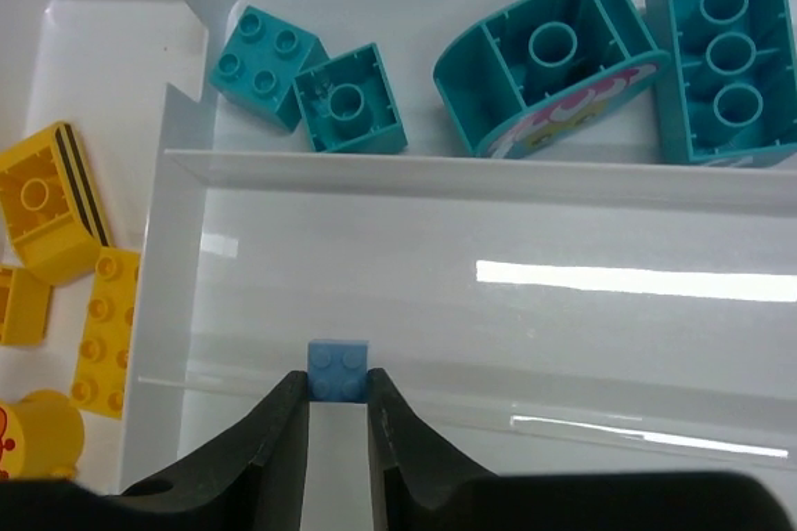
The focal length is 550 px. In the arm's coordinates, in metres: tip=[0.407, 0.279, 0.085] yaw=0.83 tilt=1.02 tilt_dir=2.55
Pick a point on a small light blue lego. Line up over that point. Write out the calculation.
Small light blue lego: at (266, 51)
Going straight down, the gripper lands at: (337, 381)
Offset right in the picture ≈ -0.033 m
Offset up in the picture ≈ 0.118 m
Picture right, in the arm's axes = (cos(yaw), sin(yaw)) = (cos(0.83), sin(0.83)) = (0.675, 0.738)
Picture up, in the arm's axes = (-sin(yaw), cos(yaw)) = (-0.738, 0.675)
Move = offset right × picture right + offset up × picture up = -0.033 × (0.675, 0.738) + 0.118 × (-0.738, 0.675) = (-0.109, 0.055) m
Target = tip + move = (0.407, 0.279) + (-0.109, 0.055) = (0.298, 0.334) m
Length of the move = √((-0.109)² + 0.055²) = 0.122 m
Lined up already (within 0.02 m)? 0.122 ≥ 0.02, so no
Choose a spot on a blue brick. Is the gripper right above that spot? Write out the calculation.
Blue brick: at (346, 100)
Going straight down, the gripper lands at: (337, 381)
Offset right in the picture ≈ -0.003 m
Offset up in the picture ≈ 0.097 m
Picture right, in the arm's axes = (cos(yaw), sin(yaw)) = (cos(0.83), sin(0.83)) = (0.675, 0.738)
Picture up, in the arm's axes = (-sin(yaw), cos(yaw)) = (-0.738, 0.675)
Move = offset right × picture right + offset up × picture up = -0.003 × (0.675, 0.738) + 0.097 × (-0.738, 0.675) = (-0.074, 0.063) m
Target = tip + move = (0.407, 0.279) + (-0.074, 0.063) = (0.333, 0.342) m
Length of the move = √((-0.074)² + 0.063²) = 0.097 m
Lined up (within 0.02 m)? 0.097 ≥ 0.02, so no
